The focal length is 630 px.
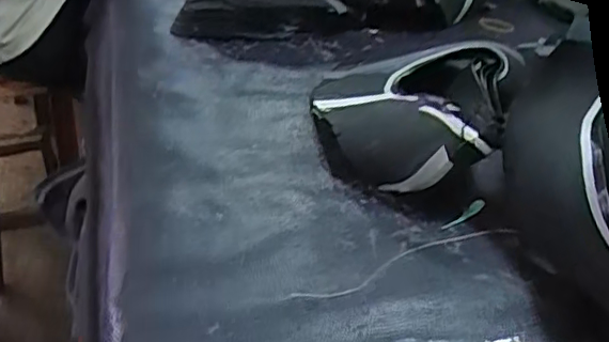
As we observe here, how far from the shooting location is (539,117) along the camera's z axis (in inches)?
14.92

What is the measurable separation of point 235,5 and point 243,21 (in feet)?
0.077

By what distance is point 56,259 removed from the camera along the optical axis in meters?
1.452

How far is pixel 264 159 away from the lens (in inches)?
17.53

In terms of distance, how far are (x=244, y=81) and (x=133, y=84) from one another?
9.7 cm

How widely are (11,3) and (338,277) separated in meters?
1.060

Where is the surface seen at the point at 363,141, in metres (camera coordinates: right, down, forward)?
(0.041, -0.020, 0.433)

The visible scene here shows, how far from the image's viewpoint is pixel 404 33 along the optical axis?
730 millimetres

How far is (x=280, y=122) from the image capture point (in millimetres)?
495

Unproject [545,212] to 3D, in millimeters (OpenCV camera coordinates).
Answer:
(138, 24, 362)

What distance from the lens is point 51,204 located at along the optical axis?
0.822 metres

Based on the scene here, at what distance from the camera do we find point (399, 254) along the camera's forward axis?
1.187 feet

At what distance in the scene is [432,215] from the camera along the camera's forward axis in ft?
1.305

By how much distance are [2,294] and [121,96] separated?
0.950 m

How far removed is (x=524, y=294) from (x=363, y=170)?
13.5 cm

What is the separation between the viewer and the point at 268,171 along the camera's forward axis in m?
0.431

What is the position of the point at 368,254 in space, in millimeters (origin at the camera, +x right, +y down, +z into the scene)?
(36, 48, 361)

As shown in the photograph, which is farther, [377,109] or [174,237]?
[377,109]

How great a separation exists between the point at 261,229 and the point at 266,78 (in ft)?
0.742

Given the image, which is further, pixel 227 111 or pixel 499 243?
pixel 227 111

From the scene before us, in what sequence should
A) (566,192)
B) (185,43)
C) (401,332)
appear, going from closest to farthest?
(401,332) → (566,192) → (185,43)

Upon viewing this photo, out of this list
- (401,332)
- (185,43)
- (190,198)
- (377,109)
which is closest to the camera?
(401,332)

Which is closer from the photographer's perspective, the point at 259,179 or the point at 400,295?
the point at 400,295
